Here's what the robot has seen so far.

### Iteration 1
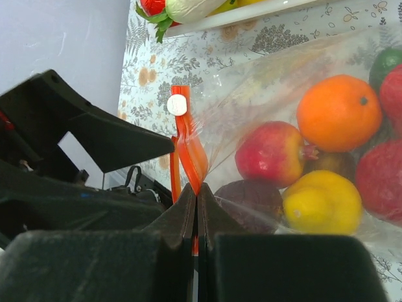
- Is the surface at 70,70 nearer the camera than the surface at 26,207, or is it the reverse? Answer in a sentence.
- The surface at 26,207 is closer to the camera.
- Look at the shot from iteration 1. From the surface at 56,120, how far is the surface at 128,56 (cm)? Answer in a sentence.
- It's about 54.1 cm.
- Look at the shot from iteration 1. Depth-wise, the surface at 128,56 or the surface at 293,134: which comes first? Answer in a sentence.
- The surface at 293,134 is closer.

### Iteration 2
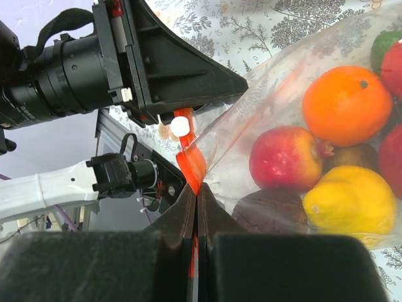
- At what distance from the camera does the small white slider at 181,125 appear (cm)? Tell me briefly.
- 20.3 cm, roughly.
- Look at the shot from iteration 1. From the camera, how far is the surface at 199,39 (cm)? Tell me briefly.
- 48.4 cm, roughly.
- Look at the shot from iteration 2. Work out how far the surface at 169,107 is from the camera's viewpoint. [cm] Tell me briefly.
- About 19.1 cm from the camera.
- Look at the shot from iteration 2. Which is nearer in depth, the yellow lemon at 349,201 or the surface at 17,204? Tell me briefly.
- Should be the yellow lemon at 349,201.
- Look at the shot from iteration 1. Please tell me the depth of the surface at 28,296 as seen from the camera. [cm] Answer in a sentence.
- It's about 2.9 cm away.
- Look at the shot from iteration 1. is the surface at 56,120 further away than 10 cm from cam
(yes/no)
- Yes.
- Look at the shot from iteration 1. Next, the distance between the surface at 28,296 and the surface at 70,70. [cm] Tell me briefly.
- Around 75.3 cm, point to point.
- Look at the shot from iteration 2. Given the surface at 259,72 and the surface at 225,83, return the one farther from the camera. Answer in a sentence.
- The surface at 259,72 is the more distant one.
